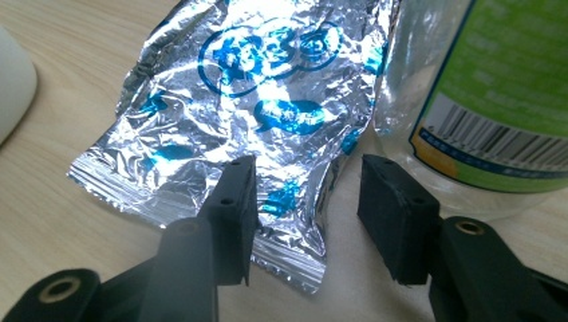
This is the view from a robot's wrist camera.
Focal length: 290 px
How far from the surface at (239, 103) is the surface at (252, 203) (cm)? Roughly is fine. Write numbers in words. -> Six centimetres.
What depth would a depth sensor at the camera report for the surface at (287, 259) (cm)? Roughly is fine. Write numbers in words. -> Ten centimetres.
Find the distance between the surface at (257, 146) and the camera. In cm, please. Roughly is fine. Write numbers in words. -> Twelve centimetres.
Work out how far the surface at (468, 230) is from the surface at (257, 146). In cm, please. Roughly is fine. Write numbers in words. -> Eight centimetres.
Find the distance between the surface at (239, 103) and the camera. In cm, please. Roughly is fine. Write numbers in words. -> Thirteen centimetres.
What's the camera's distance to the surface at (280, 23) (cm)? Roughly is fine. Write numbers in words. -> Fourteen centimetres.
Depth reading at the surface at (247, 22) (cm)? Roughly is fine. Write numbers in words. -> Fourteen centimetres.
